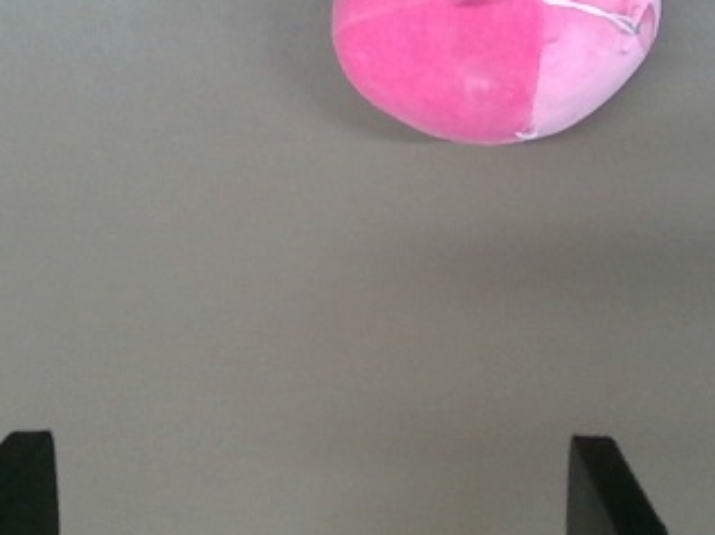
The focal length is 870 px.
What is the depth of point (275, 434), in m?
0.634
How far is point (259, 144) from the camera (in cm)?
60.4
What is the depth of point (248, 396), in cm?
62.9
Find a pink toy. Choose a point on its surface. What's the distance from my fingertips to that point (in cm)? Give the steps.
Where the fingertips would meet: pixel (312, 487), depth ≈ 16.4 cm
Pink toy: pixel (498, 12), depth ≈ 45.2 cm
Forward = object depth - fingertip depth = 45.2 - 16.4 = 28.8 cm
Right of the fingertips ≈ 7.8 cm
Down from the fingertips ≈ -13.8 cm
Total distance = √(forward² + right² + down²) = √(28.8² + 7.8² + (-13.8)²) = 32.9 cm
